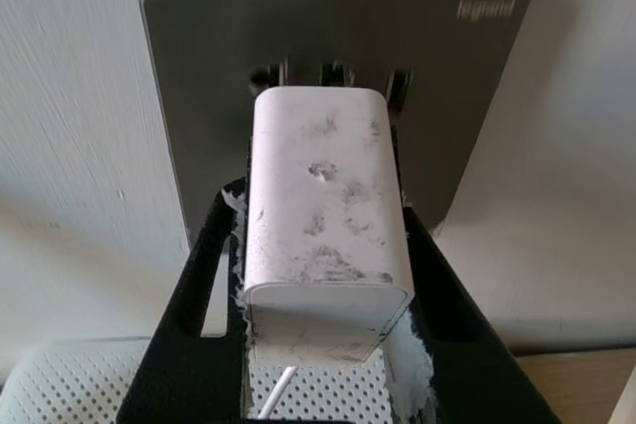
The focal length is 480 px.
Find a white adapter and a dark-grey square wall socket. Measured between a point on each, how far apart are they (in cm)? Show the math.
White adapter: at (327, 258), depth ≈ 8.6 cm
Dark-grey square wall socket: at (424, 25), depth ≈ 10.7 cm
Gap across the image ≈ 5.7 cm
Depth gap = 10.7 - 8.6 = 2.1 cm
Total distance = √(gap across the image² + depth gap²) = √(5.7² + 2.1²) = 6.1 cm
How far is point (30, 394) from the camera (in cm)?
19.8
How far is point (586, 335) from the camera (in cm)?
23.6
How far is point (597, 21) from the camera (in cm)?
11.8
